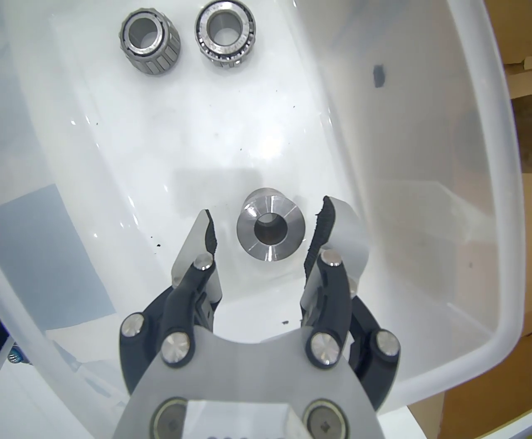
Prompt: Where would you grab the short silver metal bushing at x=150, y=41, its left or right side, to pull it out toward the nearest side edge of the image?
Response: Left

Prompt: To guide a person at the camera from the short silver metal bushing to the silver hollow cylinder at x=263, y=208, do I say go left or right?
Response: Right

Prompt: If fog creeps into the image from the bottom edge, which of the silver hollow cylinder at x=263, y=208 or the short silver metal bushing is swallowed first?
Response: The silver hollow cylinder

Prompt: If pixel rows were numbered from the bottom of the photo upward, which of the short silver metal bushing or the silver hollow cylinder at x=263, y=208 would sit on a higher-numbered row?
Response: The short silver metal bushing

